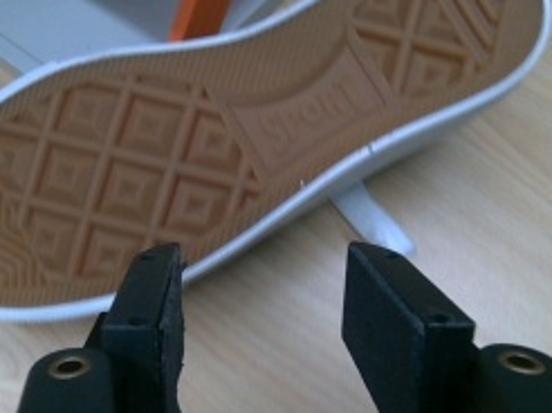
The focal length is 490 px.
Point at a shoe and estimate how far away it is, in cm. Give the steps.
Position in the image: (180, 142)
Opposite edges: (202, 42), (266, 234)
Span in the image = √((266 - 202)² + (234 - 42)²) = 202 px
Actual span ≈ 7.3 cm
Distance = focal length × actual span / span in the image = 490 × 7.3 / 202 = 17.7 cm
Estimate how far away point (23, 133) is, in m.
0.175
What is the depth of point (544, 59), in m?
0.256
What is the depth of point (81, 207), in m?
0.171
